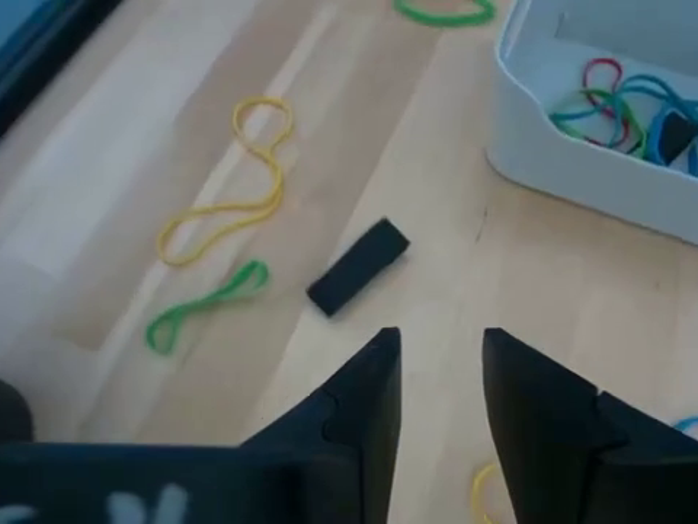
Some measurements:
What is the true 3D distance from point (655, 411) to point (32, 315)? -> 33.1 cm.
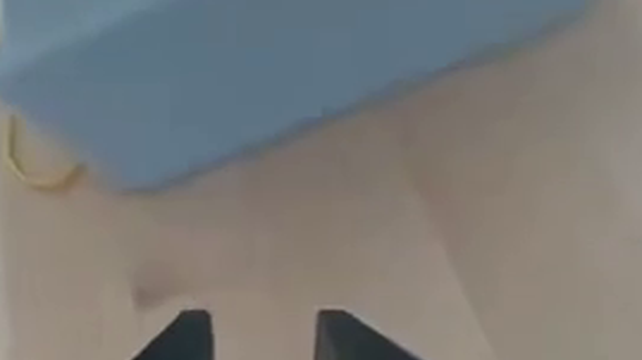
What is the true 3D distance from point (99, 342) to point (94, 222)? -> 4.4 cm.
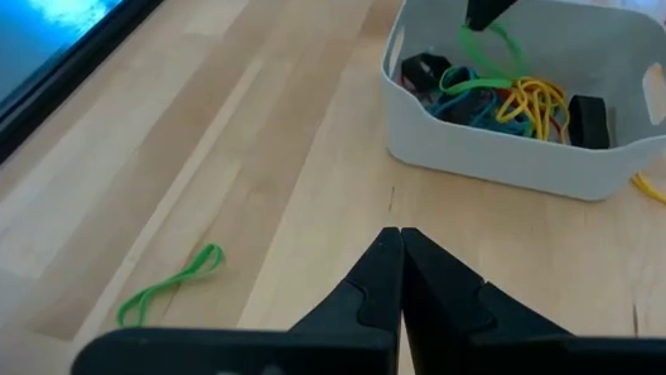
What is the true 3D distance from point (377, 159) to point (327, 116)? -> 6.4 cm.
